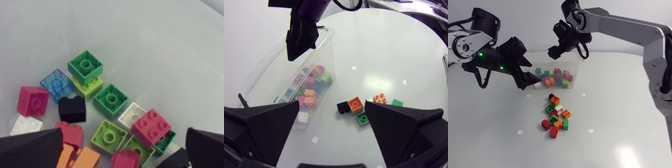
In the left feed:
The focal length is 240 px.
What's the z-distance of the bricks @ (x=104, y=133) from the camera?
27.5 centimeters.
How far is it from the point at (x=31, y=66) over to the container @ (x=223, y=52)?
20.7 centimeters.
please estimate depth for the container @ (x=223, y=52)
17.7 centimeters.
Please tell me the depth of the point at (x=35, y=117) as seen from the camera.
29.4 centimeters.
